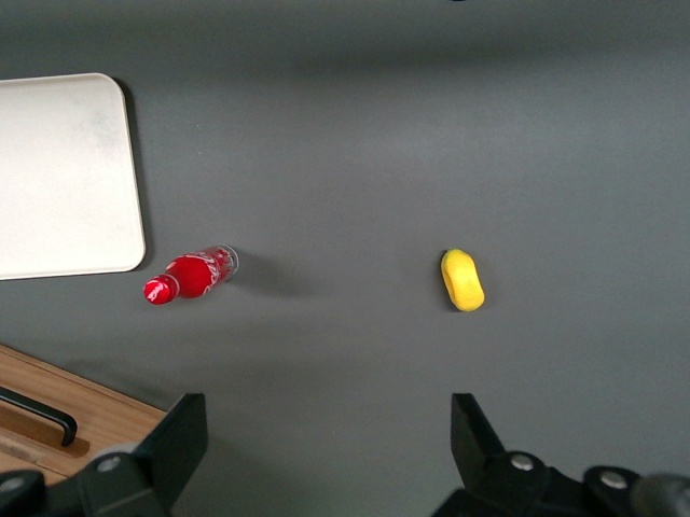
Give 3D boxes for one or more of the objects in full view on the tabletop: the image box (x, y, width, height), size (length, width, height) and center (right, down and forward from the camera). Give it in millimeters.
red soda bottle: [143, 244, 95, 61]; [48, 45, 182]; [-170, 14, 493] mm

